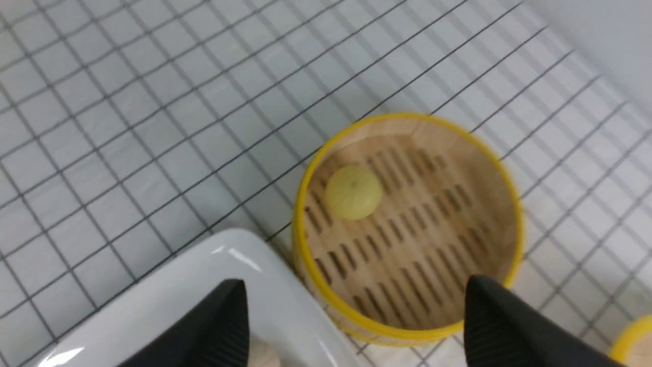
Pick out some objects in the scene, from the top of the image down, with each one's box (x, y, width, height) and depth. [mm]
1. bamboo steamer basket: [292, 113, 232, 233]; 501 mm
2. round pale dumpling: [325, 165, 58, 55]; 463 mm
3. white tray: [37, 229, 322, 138]; 455 mm

